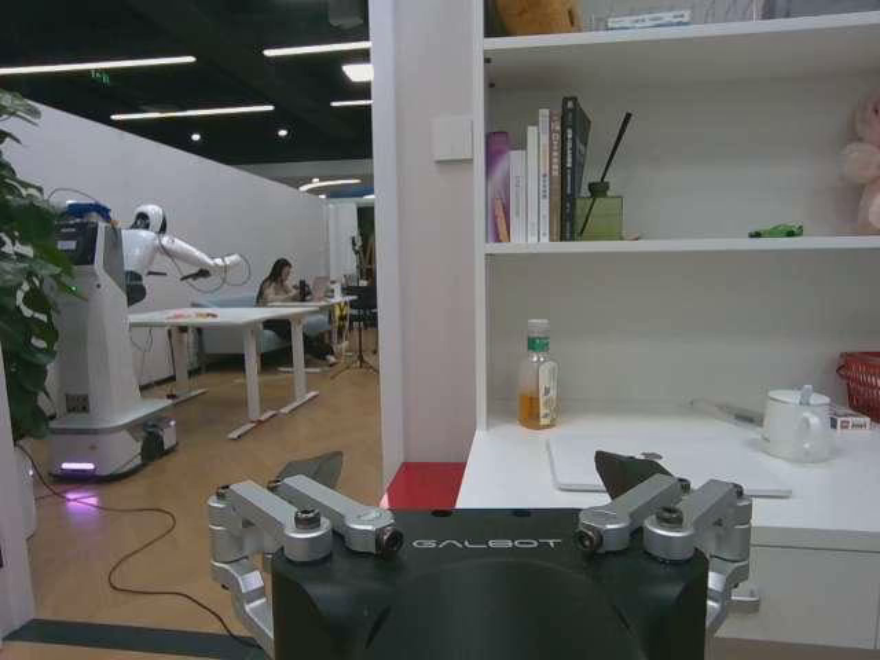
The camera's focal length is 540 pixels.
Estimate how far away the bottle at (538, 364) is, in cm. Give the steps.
Actual span ≈ 20.5 cm
Edges: (538, 319), (538, 429)
Span in pixels = 429 - 319 = 110 px
Distance from the camera = focal length * actual span / span in pixels = 540 * 20.5 / 110 = 100.6 cm
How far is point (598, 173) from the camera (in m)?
1.15
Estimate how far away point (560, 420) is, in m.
1.07
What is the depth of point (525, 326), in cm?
121.5
